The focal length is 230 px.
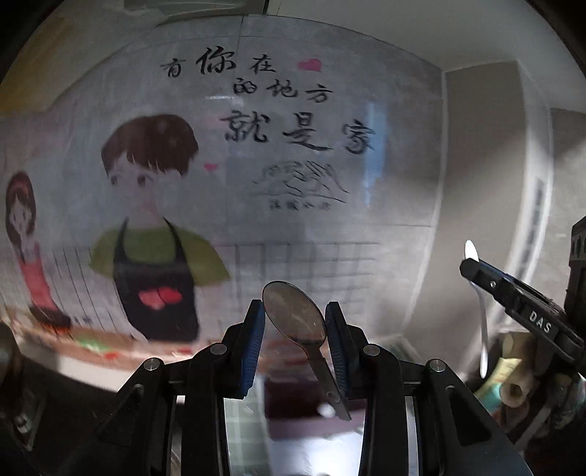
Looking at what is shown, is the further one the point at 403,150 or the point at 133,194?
the point at 403,150

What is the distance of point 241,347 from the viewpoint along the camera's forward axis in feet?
0.267

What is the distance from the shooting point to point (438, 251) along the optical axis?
15.67 inches

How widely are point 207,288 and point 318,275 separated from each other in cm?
18.9

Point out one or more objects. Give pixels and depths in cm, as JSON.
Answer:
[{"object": "dark metal spoon", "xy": [294, 316], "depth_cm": 12.9}, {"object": "cartoon wall mural", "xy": [256, 165], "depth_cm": 29.8}]

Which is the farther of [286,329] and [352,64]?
[352,64]

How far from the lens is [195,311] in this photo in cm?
36.3

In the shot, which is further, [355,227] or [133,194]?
[355,227]

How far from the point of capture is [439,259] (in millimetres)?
395

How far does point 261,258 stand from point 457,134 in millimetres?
435

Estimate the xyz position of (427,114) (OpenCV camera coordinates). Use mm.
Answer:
(252, -251, 315)

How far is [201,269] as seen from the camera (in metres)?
0.337

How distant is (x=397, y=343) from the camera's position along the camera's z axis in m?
0.493

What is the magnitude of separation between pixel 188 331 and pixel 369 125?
484mm

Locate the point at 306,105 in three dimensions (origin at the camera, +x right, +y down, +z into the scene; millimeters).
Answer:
(18, -205, 278)

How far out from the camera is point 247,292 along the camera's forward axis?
37.0cm

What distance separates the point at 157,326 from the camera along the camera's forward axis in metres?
0.358

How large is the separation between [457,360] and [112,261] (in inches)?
26.11
